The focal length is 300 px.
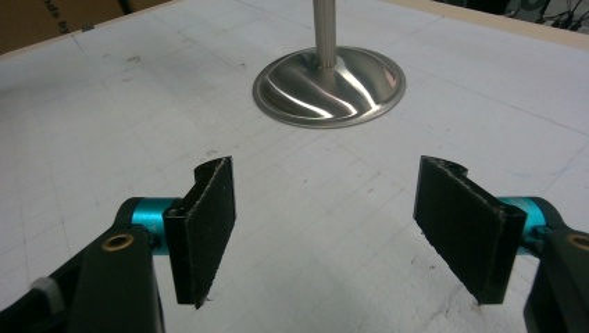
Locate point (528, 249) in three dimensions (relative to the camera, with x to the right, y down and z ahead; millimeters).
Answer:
(54, 19, 70)

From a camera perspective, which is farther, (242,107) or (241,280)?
(242,107)

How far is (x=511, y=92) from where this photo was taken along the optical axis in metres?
0.258

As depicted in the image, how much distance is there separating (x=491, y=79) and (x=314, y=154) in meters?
0.184

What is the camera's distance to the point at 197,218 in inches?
2.85

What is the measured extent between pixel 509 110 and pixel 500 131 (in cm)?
3.0

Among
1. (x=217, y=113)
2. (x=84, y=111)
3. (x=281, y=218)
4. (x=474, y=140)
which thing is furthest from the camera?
(x=84, y=111)

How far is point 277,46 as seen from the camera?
371 mm

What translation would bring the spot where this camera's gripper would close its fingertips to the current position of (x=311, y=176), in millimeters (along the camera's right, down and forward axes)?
(4, 1, 103)

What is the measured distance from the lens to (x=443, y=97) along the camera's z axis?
0.262 meters

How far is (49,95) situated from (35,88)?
0.122ft

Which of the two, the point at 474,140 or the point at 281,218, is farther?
the point at 474,140

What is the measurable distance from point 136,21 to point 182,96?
0.287 m

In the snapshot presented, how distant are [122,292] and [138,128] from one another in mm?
264

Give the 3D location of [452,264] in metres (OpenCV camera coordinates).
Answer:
(0.044, 0.028, 0.084)

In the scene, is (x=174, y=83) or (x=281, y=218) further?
(x=174, y=83)

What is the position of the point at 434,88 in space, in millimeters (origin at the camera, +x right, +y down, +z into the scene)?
(128, -71, 275)

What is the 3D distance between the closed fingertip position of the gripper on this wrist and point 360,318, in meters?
0.080

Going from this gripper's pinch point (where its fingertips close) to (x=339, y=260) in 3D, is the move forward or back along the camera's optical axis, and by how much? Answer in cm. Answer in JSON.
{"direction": "forward", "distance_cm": 5.7}

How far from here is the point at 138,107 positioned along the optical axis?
307 millimetres

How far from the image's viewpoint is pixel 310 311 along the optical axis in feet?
0.498

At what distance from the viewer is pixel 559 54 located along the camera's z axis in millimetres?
291

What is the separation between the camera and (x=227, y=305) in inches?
6.23

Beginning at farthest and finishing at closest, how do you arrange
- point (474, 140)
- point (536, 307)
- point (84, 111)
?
point (84, 111)
point (474, 140)
point (536, 307)

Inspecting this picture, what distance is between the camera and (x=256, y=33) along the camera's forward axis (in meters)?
0.405

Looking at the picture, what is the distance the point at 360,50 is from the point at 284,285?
0.860ft

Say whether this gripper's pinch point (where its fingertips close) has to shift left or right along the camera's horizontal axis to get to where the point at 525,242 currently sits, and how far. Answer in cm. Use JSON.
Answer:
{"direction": "right", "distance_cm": 4.5}
